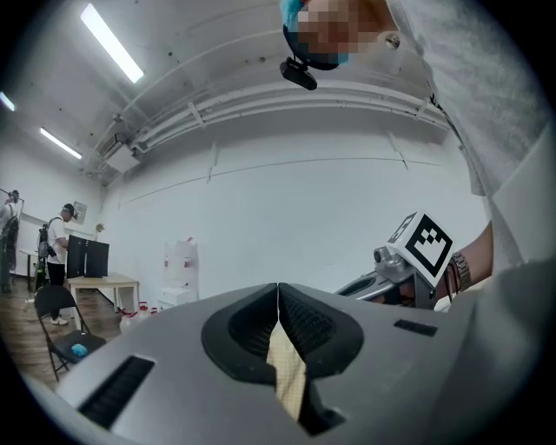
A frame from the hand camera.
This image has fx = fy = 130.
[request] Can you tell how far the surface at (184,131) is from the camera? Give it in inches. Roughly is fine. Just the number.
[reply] 55
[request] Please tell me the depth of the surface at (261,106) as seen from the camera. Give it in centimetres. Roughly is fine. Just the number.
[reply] 123
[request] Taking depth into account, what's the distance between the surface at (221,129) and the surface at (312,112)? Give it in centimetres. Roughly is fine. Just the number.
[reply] 146
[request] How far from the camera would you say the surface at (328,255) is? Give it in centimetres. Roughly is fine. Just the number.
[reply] 109
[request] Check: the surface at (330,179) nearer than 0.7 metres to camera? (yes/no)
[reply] no
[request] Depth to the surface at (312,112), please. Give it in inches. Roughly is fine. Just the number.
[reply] 63
